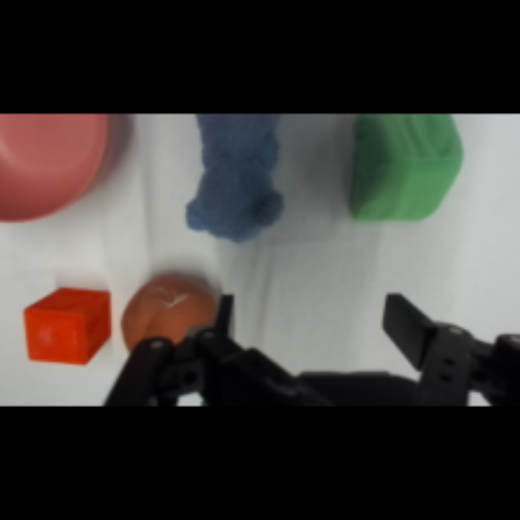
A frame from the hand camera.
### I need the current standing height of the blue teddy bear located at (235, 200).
74 mm

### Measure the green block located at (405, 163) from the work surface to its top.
54 mm

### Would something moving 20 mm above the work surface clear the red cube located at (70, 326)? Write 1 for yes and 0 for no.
0

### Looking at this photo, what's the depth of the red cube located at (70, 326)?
262 mm

